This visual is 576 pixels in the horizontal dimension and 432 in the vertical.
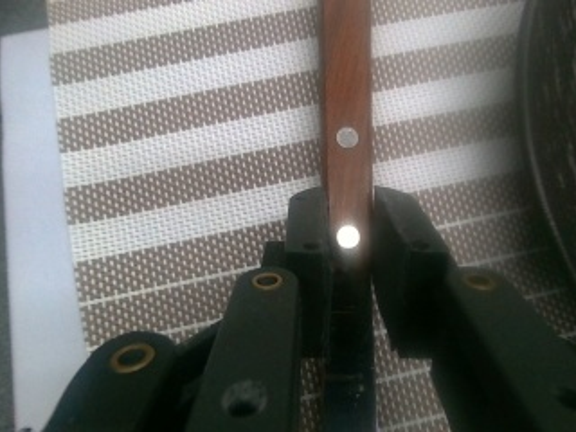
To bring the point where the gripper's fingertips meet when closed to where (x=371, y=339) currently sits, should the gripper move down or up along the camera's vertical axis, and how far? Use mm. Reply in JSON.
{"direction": "down", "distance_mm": 27}

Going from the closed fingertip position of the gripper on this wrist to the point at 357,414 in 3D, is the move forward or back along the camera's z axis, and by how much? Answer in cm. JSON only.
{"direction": "back", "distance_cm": 2.4}

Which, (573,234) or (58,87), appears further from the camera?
(58,87)

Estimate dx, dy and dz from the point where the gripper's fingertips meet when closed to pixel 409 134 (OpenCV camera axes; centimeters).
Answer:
(2.2, -2.8, 0.9)

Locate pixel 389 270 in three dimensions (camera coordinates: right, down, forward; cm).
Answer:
(2.2, 1.2, 8.2)

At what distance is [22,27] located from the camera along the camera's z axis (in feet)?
0.477

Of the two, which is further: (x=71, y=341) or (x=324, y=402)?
(x=71, y=341)

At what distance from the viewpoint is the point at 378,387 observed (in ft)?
0.337

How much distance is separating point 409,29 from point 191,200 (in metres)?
0.089

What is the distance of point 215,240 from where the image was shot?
0.383 ft

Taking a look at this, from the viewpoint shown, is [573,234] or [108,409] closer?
[108,409]

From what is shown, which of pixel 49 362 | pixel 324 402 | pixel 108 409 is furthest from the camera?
pixel 49 362

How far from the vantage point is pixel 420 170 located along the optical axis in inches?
4.62

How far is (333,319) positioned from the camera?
0.299 feet

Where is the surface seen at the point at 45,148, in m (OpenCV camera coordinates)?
(-0.075, -0.021, 0.125)

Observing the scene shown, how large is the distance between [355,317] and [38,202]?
0.329ft

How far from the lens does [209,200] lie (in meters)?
0.119

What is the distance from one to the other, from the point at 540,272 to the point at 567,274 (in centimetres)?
2.5

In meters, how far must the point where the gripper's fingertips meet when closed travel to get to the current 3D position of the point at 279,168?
0.026

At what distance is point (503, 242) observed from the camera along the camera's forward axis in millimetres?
112

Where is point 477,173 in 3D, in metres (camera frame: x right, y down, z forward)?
(0.058, -0.013, 0.116)

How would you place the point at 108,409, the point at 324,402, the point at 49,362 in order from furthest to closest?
the point at 49,362 > the point at 324,402 > the point at 108,409

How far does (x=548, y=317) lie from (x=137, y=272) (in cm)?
12.0

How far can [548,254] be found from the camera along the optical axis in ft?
0.366

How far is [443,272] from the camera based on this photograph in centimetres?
7.4

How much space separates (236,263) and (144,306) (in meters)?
0.029

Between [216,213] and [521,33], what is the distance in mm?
97
